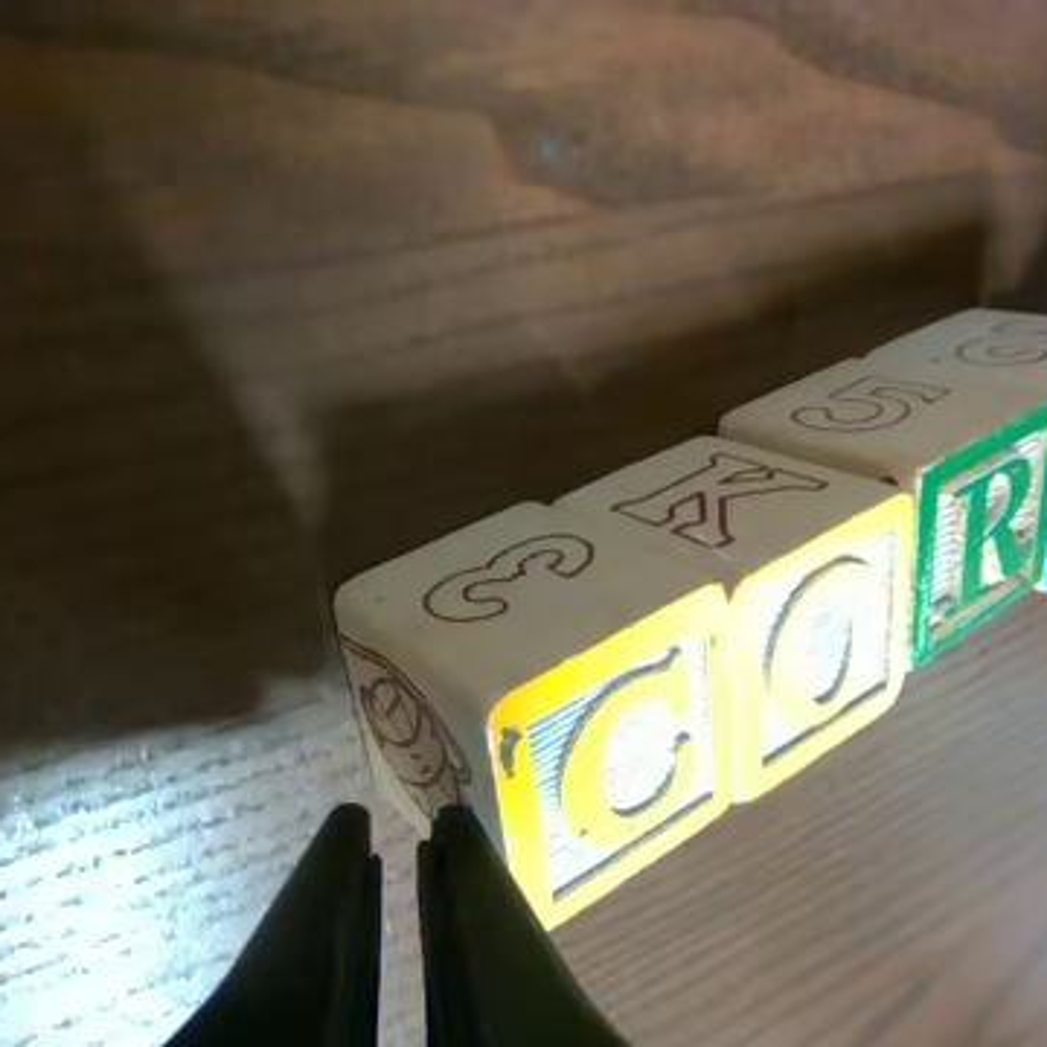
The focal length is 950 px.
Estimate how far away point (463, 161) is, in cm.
9.9
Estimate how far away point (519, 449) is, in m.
0.114
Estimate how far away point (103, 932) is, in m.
0.104
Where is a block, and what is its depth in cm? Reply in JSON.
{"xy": [809, 527], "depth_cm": 10.1}
